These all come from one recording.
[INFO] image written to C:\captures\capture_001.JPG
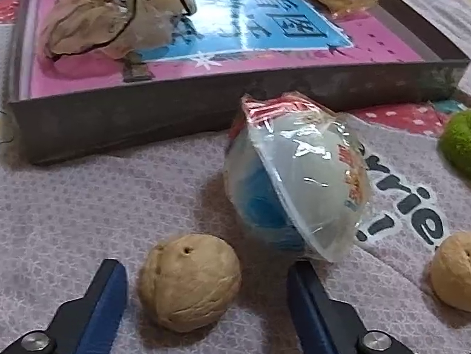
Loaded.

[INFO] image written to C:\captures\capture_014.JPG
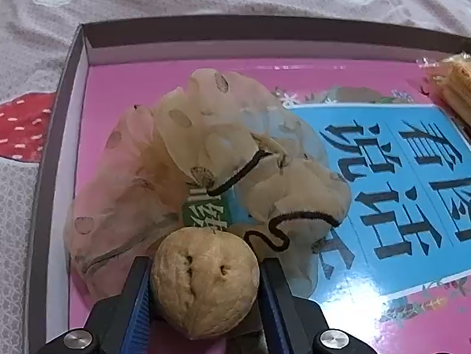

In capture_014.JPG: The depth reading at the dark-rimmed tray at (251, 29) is 22.0cm.
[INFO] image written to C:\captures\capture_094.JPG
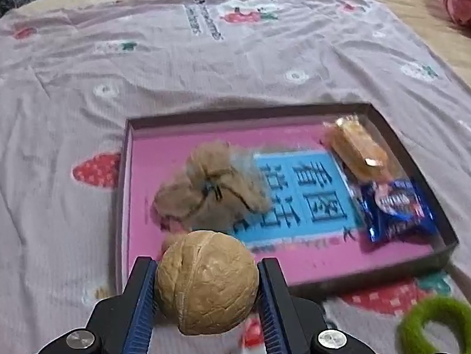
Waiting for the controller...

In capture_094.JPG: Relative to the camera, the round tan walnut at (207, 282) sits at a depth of 10.2cm.
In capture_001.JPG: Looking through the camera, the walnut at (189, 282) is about 10.5cm away.
